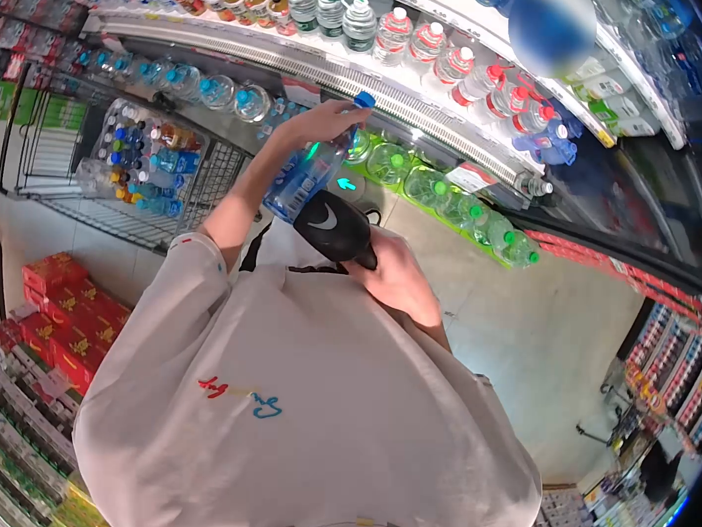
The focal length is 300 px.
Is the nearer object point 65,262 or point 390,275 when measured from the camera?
point 390,275

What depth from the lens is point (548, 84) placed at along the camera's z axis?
0.592 metres

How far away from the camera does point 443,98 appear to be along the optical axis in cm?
91.3

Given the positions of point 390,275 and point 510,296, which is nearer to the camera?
point 390,275

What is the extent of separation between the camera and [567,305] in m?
1.456

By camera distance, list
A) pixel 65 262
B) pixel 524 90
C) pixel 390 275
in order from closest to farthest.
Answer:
pixel 390 275, pixel 524 90, pixel 65 262

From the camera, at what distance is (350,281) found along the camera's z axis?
41.9 cm

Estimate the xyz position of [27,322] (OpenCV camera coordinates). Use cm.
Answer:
(-177.1, 39.1, 93.6)

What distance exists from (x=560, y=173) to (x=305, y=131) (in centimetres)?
111.8

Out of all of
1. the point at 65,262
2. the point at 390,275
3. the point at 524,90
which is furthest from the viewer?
the point at 65,262

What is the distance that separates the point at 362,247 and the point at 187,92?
4.287 feet

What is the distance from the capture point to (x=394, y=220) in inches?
57.19

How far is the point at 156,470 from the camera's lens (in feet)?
0.427

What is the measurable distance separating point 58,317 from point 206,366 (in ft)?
5.526

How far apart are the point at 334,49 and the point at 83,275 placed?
1.884 m

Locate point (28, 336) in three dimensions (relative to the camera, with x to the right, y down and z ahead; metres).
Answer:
(-1.686, 0.455, 0.889)

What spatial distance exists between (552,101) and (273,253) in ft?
3.016

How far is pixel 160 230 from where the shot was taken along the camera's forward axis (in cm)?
79.3

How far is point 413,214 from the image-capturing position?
1.459 metres

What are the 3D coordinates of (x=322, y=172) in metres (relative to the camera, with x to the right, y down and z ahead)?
(-0.038, -0.126, 0.408)

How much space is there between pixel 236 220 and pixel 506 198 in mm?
1162

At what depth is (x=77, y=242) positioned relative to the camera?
1.411m
